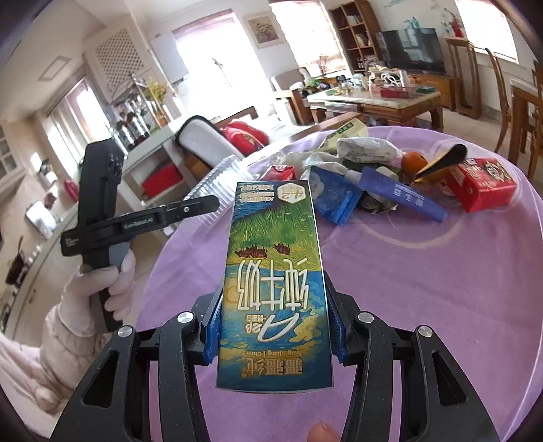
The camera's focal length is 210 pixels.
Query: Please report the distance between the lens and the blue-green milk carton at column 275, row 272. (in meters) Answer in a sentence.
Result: The distance between the lens and the blue-green milk carton at column 275, row 272 is 0.100 meters.
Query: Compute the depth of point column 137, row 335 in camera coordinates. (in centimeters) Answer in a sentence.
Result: Point column 137, row 335 has a depth from the camera of 6.3 centimeters.
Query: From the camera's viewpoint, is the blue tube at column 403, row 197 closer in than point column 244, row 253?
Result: No
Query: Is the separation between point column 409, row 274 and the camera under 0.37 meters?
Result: Yes
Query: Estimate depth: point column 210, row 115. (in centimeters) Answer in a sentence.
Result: Seen from the camera, point column 210, row 115 lies at a depth of 297.9 centimeters.
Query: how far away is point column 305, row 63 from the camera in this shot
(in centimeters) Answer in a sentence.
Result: The range from the camera to point column 305, row 63 is 290.6 centimeters.
